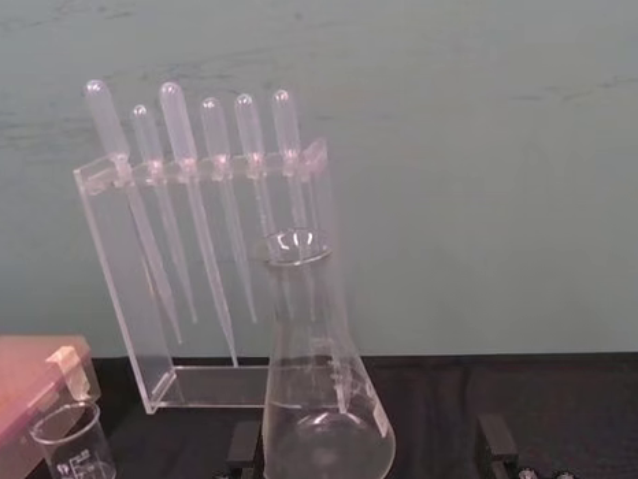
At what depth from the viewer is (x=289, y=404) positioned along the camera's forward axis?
0.31m

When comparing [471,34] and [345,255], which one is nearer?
[471,34]

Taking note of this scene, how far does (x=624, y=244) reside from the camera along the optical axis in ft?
2.03

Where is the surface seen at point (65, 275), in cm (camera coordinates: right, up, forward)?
(-37.4, -5.4, 80.4)

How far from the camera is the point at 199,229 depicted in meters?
0.37

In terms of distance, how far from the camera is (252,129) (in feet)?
1.10

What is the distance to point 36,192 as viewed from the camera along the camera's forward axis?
0.76 meters

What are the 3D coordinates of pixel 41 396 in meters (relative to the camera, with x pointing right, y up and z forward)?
(-0.193, -0.109, 0.379)

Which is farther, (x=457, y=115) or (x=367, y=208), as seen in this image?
(x=367, y=208)

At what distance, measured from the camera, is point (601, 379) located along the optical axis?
0.38 meters

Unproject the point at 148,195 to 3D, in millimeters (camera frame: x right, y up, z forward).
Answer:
(-118, 31, 377)

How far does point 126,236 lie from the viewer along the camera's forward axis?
39.1 centimetres

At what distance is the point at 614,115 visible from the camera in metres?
0.57

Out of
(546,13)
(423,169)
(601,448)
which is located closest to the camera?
(601,448)

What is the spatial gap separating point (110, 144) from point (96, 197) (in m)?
0.04

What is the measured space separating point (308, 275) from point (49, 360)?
0.780ft

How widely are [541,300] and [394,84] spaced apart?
32.3cm

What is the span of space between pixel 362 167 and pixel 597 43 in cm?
28.3

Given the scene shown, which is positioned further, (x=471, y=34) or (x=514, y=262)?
(x=514, y=262)

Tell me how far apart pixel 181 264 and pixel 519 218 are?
1.370ft

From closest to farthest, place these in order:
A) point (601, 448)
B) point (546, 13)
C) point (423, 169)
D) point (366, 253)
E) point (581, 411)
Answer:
point (601, 448) → point (581, 411) → point (546, 13) → point (423, 169) → point (366, 253)

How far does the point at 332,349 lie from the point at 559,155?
0.42 metres

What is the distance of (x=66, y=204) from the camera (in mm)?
756
